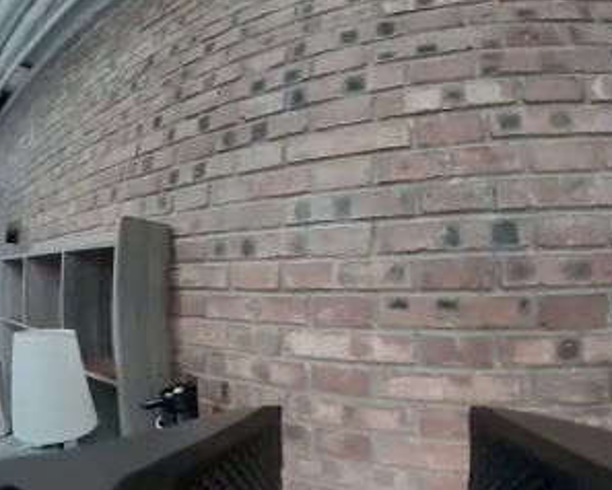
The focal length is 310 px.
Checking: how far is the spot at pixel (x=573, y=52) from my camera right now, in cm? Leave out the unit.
35.9

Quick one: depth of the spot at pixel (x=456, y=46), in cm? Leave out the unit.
45.8

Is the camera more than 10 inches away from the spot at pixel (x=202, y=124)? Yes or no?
yes

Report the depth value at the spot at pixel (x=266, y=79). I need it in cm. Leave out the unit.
64.2

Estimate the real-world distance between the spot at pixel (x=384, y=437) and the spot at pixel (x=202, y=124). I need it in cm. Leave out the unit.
75.0

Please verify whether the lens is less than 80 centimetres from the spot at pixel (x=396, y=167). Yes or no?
yes

